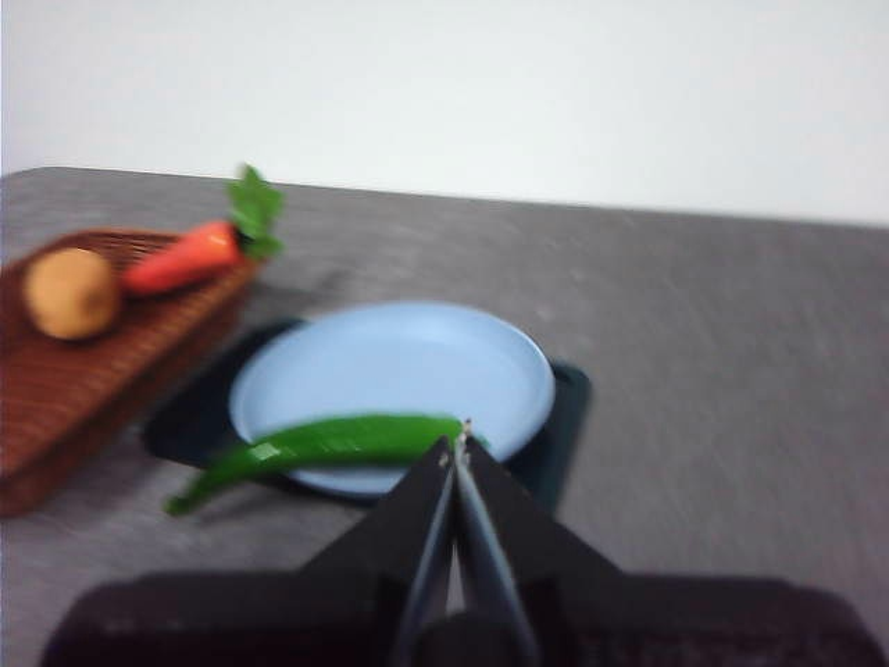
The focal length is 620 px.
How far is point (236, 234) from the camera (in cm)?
47.4
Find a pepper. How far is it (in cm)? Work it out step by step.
Location: (368, 438)
Edges: (191, 480), (457, 419)
Apparent span = √((457 - 191)² + (480 - 419)²) = 273 px
Real span ≈ 14.4 cm
Distance from the camera = focal length · real span / apparent span = 620 · 14.4 / 273 = 32.7 cm
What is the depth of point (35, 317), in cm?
48.1
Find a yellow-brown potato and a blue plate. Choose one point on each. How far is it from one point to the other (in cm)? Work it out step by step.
Yellow-brown potato: pixel (72, 288), depth ≈ 44.9 cm
Blue plate: pixel (427, 357), depth ≈ 46.1 cm
Gap across the image ≈ 25.6 cm
Depth gap = 46.1 - 44.9 = 1.2 cm
Straight-line distance = √(gap across the image² + depth gap²) = √(25.6² + 1.2²) = 25.6 cm
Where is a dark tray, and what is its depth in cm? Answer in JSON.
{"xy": [189, 431], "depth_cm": 40.6}
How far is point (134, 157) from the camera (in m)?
0.877
